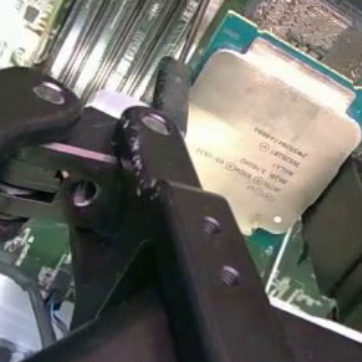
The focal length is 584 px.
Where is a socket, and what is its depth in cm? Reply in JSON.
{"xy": [324, 17], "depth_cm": 20.1}
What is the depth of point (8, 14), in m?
0.205
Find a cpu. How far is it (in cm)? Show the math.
Position in the image: (287, 147)
Edge pixels: (191, 93), (333, 178)
Size in the image = √((333 - 191)² + (178 - 93)²) = 165 px
True size ≈ 4.1 cm
Depth = focal length × true size / size in the image = 584 × 4.1 / 165 = 14.5 cm
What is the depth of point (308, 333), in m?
0.086
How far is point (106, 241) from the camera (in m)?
0.109
